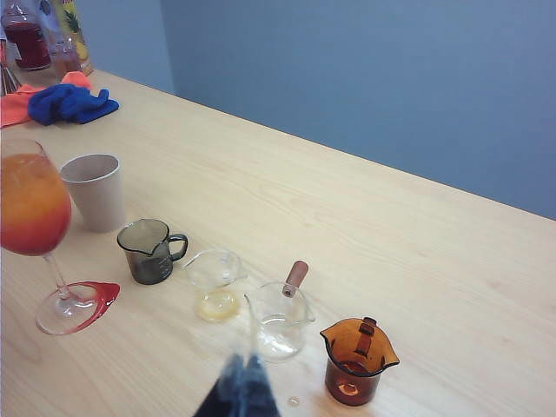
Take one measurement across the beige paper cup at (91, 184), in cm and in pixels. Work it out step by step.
Physical span: about 11.0 cm
Endpoints: (88, 155), (97, 232)
Span in pixels = sqrt((97 - 88)^2 + (232 - 155)^2) = 78 px
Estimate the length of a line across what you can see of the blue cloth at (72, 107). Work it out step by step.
Physical span: about 8.0 cm
Endpoints: (72, 84), (73, 121)
Span in pixels = sqrt((73 - 72)^2 + (121 - 84)^2) = 37 px
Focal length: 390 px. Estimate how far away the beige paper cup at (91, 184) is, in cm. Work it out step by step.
Depth = focal length * physical span / span in pixels = 390 * 11.0 / 78 = 55.0 cm
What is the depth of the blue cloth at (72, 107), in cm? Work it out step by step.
Depth = focal length * physical span / span in pixels = 390 * 8.0 / 37 = 84.3 cm
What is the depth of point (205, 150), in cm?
76.7
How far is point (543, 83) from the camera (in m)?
1.33
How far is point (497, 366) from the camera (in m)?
0.41
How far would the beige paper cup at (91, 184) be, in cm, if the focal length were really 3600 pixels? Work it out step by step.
Depth = focal length * physical span / span in pixels = 3600 * 11.0 / 78 = 507.7 cm
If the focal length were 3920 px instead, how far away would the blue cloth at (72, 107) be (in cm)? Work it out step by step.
Depth = focal length * physical span / span in pixels = 3920 * 8.0 / 37 = 847.6 cm
